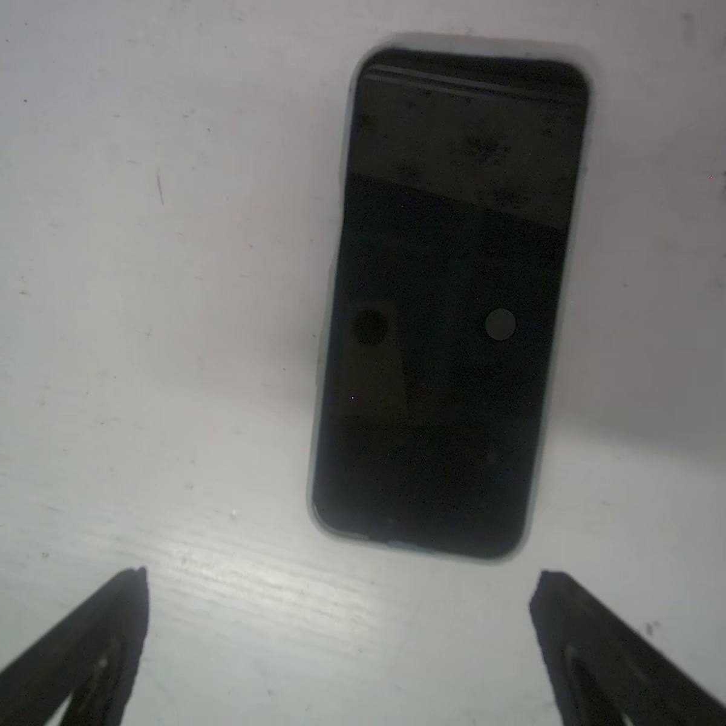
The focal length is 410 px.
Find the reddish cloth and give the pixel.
reddish cloth not visible

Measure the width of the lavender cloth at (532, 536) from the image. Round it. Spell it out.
not found

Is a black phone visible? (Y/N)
Y

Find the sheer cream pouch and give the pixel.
sheer cream pouch not visible

